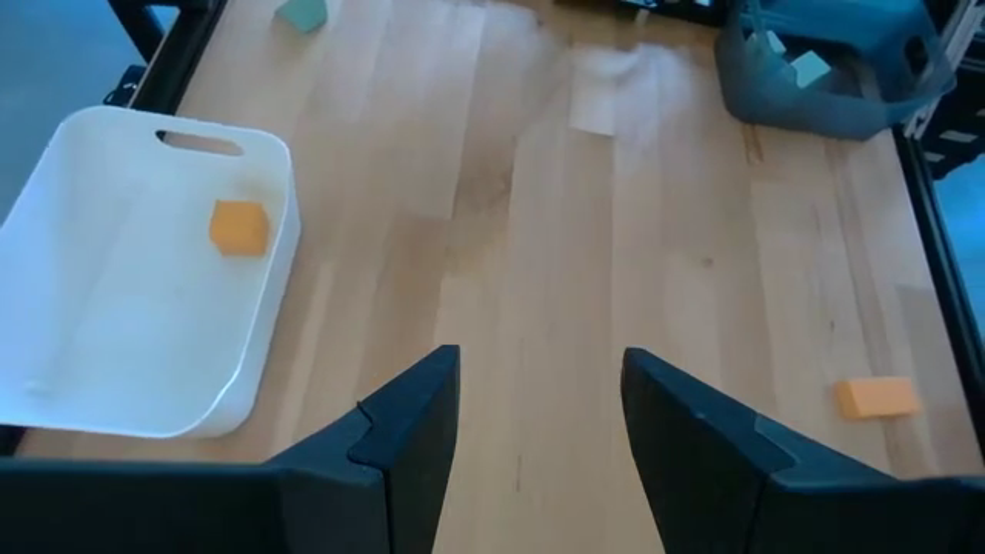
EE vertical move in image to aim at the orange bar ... Down.
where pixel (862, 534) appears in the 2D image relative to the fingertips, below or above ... Below.
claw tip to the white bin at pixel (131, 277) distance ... 37.5 cm.
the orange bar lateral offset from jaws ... Right 30.4 cm.
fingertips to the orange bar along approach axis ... 25.5 cm.
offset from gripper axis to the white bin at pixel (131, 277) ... Left 27.9 cm / down 6.4 cm.
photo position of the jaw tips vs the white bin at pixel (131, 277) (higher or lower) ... Lower.
